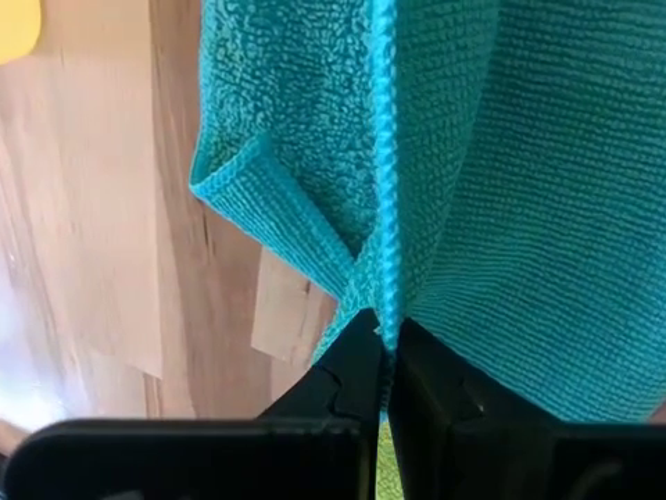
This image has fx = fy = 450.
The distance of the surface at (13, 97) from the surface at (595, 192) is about 191 mm.
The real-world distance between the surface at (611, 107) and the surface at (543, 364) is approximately 72 mm.
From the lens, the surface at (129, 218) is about 170 mm away.
